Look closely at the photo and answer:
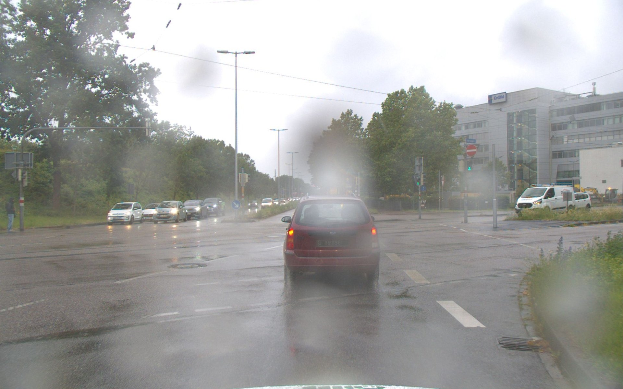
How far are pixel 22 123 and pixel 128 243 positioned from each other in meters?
33.8

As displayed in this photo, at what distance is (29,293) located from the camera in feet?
28.3

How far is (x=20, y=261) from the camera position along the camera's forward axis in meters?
13.0

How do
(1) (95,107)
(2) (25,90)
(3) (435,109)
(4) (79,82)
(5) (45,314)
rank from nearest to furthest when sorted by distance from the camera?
(5) (45,314)
(2) (25,90)
(1) (95,107)
(4) (79,82)
(3) (435,109)

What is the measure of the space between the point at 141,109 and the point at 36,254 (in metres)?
35.8

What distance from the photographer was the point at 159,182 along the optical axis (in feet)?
189

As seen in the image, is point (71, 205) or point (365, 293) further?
point (71, 205)

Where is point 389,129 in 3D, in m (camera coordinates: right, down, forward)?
(10.25, -8.26, 73.24)

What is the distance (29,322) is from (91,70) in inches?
1592

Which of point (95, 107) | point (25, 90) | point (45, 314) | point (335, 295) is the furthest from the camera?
point (95, 107)

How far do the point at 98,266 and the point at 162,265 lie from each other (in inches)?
60.9

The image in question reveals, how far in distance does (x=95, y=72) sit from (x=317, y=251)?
4663 cm

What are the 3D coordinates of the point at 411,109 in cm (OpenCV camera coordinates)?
(1236, -1009, 6801)

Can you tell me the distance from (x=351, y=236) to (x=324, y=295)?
0.97 m

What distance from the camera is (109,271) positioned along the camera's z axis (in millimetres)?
10918

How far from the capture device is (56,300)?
7.96 meters

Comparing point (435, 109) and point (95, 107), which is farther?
point (435, 109)

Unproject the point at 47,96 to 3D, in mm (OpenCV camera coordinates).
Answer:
(-20954, -7062, 40819)

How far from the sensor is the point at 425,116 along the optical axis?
67941mm

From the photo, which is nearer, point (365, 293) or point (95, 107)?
point (365, 293)

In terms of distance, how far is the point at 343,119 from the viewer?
2929 inches

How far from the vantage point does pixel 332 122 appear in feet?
247

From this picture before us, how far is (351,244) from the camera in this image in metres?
8.13
